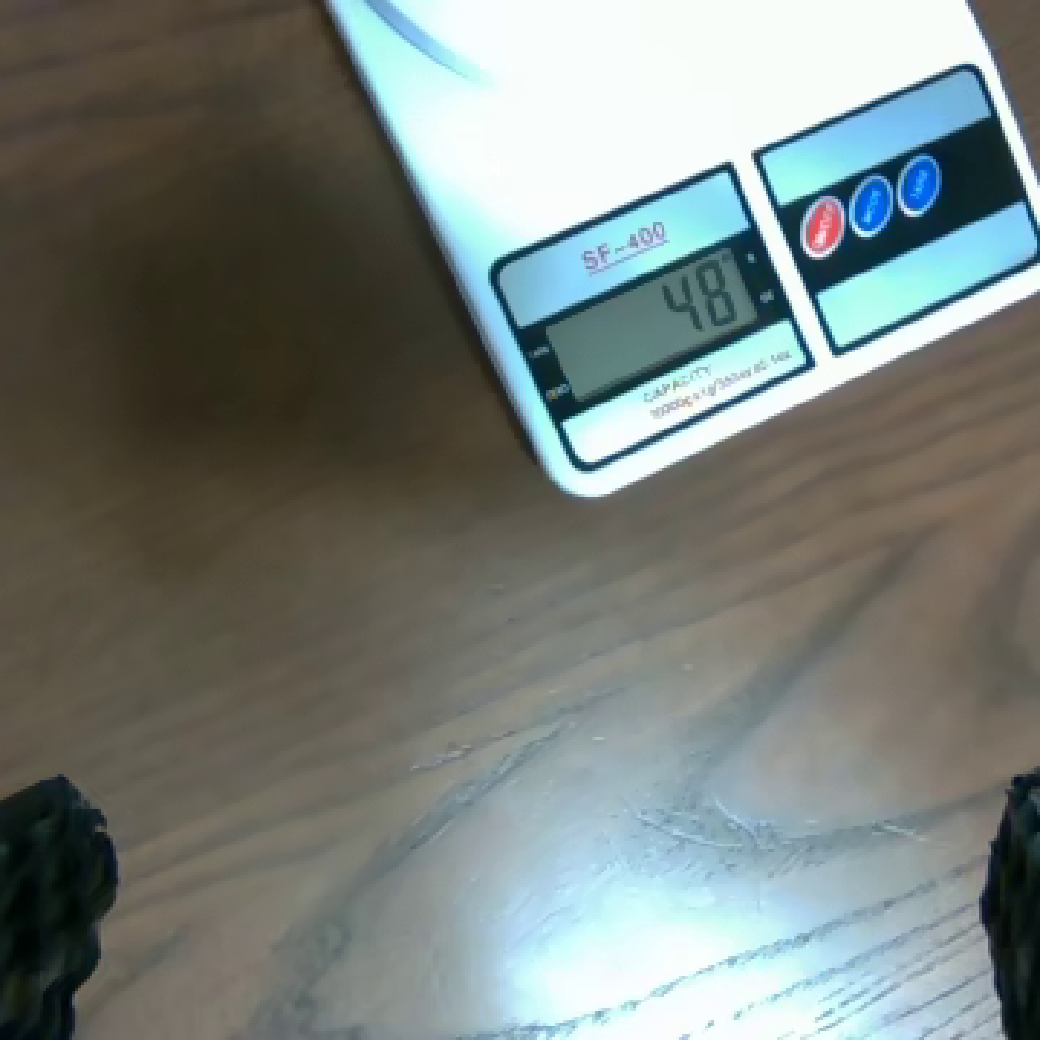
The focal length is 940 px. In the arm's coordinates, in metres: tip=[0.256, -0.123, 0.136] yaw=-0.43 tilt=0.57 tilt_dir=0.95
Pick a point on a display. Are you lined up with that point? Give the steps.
Display: pixel (686, 304)
Spot straight below the gripper: (485, 711)
Offset right in the picture ≈ 0.046 m
Offset up in the picture ≈ 0.100 m
Picture right, in the arm's axes = (cos(yaw), sin(yaw)) = (cos(-0.43), sin(-0.43)) = (0.909, -0.417)
Picture up, in the arm's axes = (-sin(yaw), cos(yaw)) = (0.417, 0.909)
Move = offset right * picture right + offset up * picture up = 0.046 * (0.909, -0.417) + 0.100 * (0.417, 0.909) = (0.084, 0.072) m
Target = tip + move = (0.256, -0.123) + (0.084, 0.072) = (0.340, -0.051) m
Length of the move = sqrt(0.084^2 + 0.072^2) = 0.111 m
Lined up (within 0.02 m)? 0.111 >= 0.02, so no
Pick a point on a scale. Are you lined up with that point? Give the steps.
Scale: pixel (726, 177)
Spot straight below the gripper: (485, 711)
Offset right in the picture ≈ 0.056 m
Offset up in the picture ≈ 0.132 m
Picture right, in the arm's axes = (cos(yaw), sin(yaw)) = (cos(-0.43), sin(-0.43)) = (0.909, -0.417)
Picture up, in the arm's axes = (-sin(yaw), cos(yaw)) = (0.417, 0.909)
Move = offset right * picture right + offset up * picture up = 0.056 * (0.909, -0.417) + 0.132 * (0.417, 0.909) = (0.106, 0.097) m
Target = tip + move = (0.256, -0.123) + (0.106, 0.097) = (0.362, -0.026) m
Length of the move = sqrt(0.106^2 + 0.097^2) = 0.144 m
Lined up (within 0.02 m)? 0.144 >= 0.02, so no
